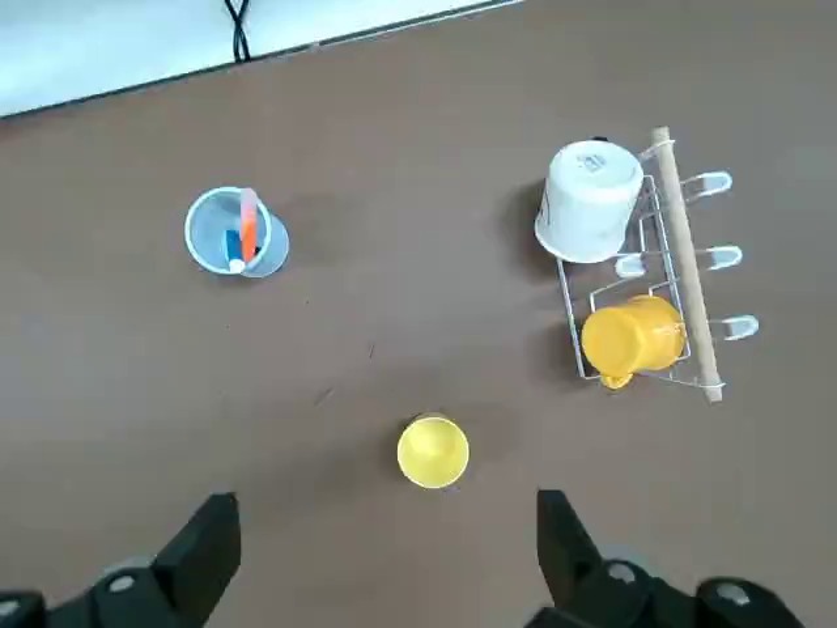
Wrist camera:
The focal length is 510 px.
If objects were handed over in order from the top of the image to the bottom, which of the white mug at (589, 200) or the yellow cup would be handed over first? the white mug
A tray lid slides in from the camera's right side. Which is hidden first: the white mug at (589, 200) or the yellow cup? the white mug
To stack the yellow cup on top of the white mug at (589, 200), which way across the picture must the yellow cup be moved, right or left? right
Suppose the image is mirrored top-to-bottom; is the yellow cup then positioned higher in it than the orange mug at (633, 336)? yes
